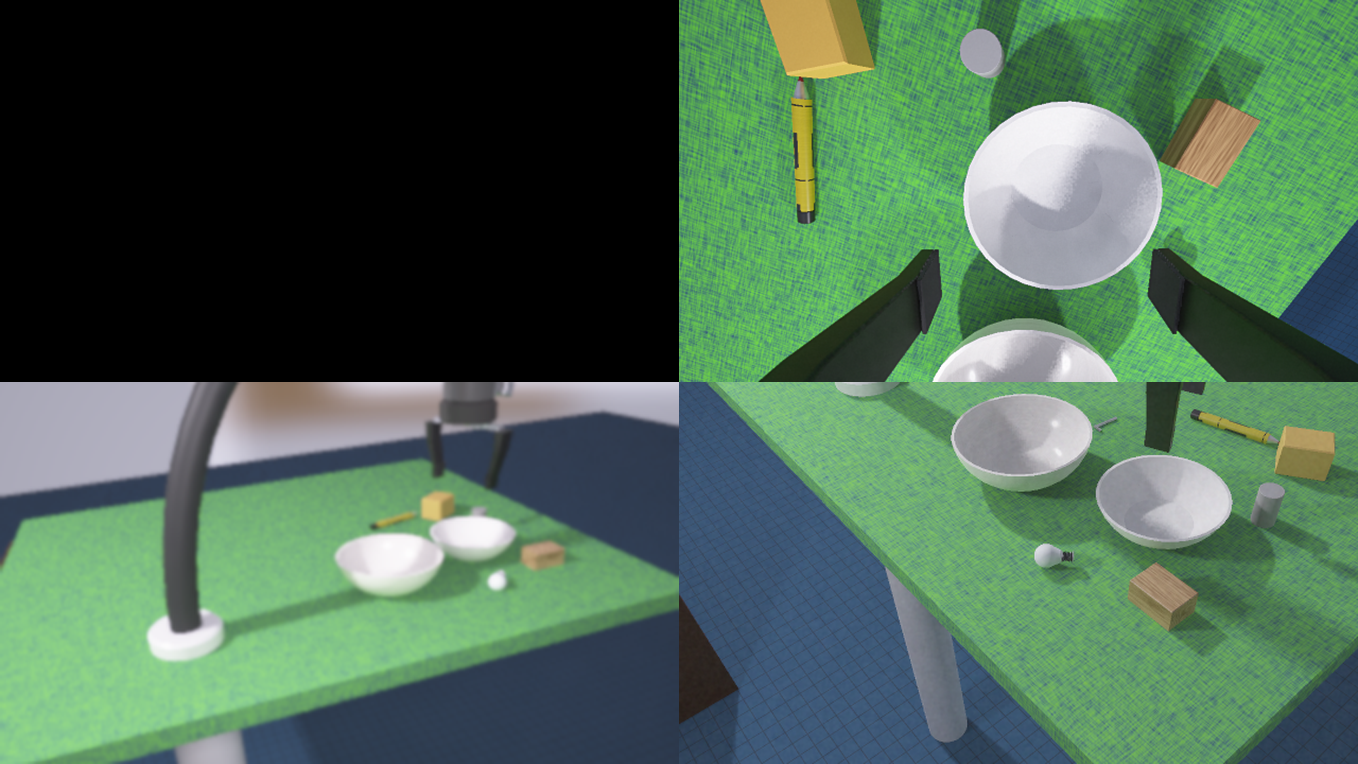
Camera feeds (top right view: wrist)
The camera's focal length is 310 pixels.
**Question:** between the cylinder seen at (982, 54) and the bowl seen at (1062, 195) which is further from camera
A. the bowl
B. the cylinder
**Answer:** A.

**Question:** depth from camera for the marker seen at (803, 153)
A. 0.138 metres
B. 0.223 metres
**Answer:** B.

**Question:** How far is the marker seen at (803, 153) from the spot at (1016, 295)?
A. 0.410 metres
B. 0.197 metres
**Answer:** B.

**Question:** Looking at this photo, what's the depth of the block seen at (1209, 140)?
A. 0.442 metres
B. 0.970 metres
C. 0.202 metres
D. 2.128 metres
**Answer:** C.

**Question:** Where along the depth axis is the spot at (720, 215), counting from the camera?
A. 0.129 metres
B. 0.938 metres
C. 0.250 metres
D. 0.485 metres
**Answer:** C.

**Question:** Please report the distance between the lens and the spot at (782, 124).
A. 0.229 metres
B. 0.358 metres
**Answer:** A.

